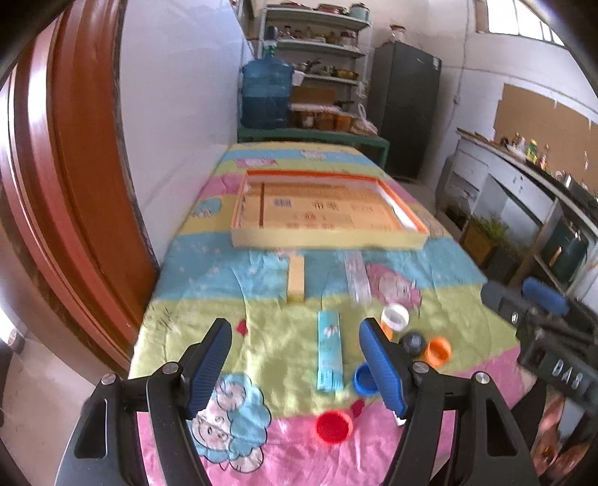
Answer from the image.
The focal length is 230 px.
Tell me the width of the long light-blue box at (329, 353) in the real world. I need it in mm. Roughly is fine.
22 mm

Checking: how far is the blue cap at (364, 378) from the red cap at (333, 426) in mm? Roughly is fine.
54 mm

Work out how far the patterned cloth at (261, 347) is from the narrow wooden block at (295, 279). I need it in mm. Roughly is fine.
85 mm

